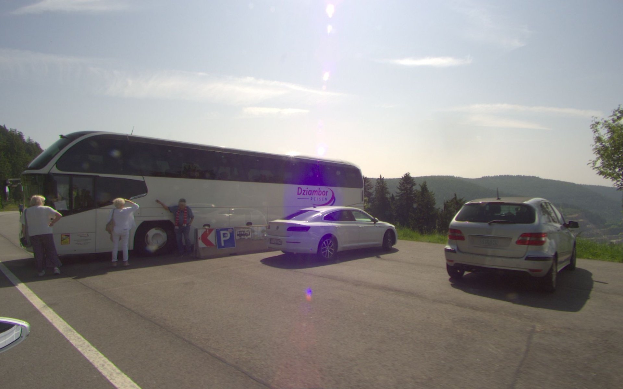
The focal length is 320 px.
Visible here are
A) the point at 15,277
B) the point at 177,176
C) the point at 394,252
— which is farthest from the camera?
the point at 394,252

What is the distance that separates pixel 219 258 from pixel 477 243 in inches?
254

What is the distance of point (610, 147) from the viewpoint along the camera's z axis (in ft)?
33.0

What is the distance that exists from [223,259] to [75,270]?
10.8ft

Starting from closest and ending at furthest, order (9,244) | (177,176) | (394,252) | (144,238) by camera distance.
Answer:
(144,238) → (177,176) → (394,252) → (9,244)

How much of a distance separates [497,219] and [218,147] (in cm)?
838

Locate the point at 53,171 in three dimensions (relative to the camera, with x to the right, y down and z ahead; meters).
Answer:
(-6.18, -0.66, 7.62)

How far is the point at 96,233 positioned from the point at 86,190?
2.00 metres

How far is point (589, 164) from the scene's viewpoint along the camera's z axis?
433 inches

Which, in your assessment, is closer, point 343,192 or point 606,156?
point 606,156

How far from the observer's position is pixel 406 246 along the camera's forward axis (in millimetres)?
11564

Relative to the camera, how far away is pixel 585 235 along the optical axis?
9755mm

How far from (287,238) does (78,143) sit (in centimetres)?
577

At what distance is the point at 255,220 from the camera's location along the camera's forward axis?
11.6 meters

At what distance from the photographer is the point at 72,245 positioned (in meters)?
7.88

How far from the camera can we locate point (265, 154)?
39.4ft

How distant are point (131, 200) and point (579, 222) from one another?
1094cm

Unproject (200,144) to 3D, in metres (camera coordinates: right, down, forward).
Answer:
(-3.62, -1.75, 10.37)

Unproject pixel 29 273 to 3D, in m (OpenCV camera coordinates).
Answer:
(-6.08, 1.51, 6.86)

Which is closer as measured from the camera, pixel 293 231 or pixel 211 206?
pixel 293 231

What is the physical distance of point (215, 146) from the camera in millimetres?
10711

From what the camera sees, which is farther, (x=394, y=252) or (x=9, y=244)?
(x=9, y=244)

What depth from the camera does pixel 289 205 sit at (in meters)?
12.7
